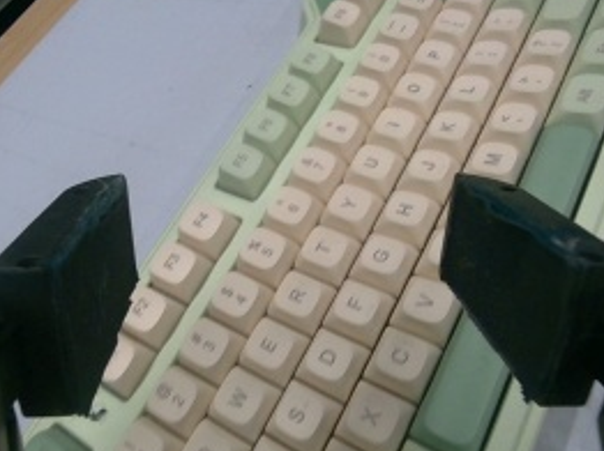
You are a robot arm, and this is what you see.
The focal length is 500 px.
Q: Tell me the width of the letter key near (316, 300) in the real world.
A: 1.7 centimeters.
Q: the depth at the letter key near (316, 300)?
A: 16.2 centimeters.
